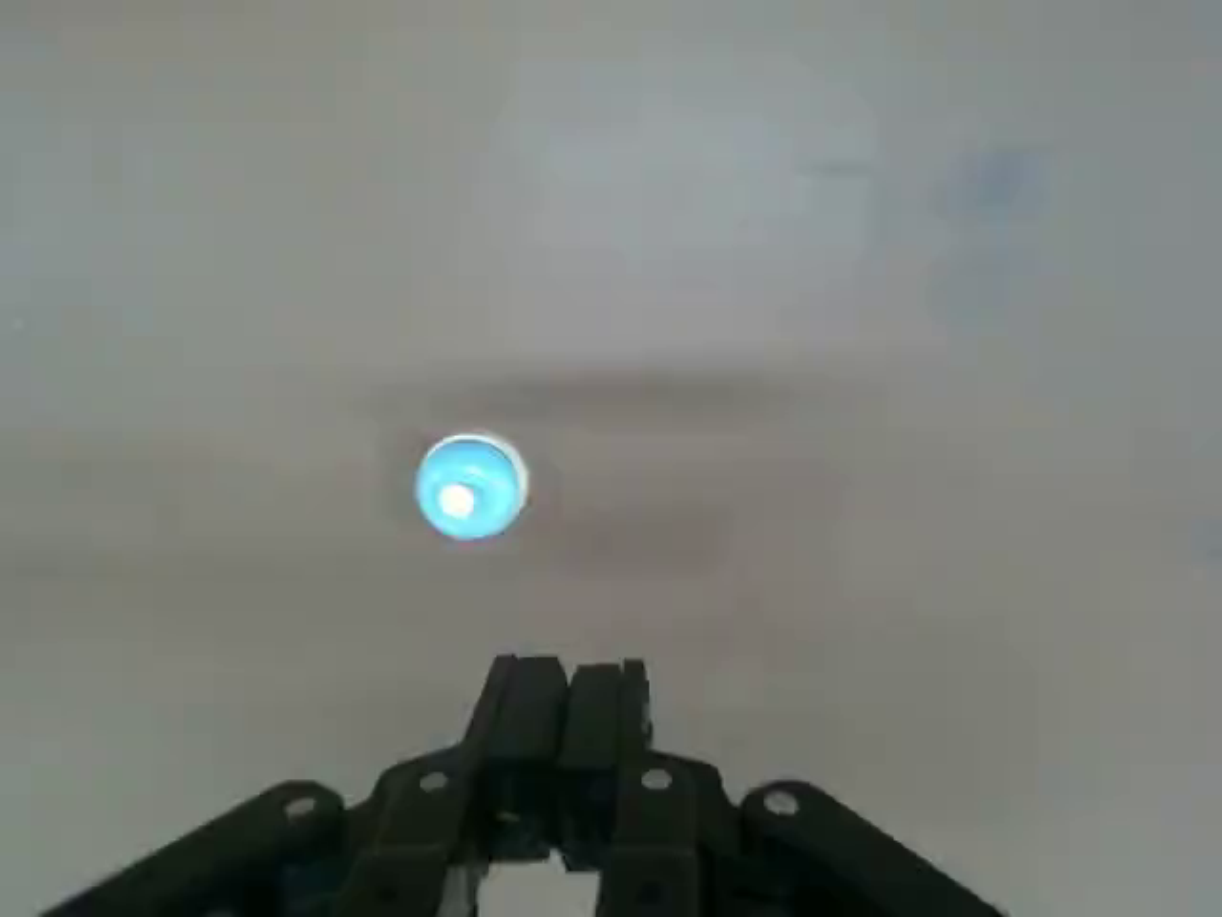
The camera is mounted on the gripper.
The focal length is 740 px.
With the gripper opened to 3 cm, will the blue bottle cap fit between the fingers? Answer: Nope
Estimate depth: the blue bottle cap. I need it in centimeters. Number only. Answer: 41.0
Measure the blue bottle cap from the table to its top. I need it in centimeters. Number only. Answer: 4.0
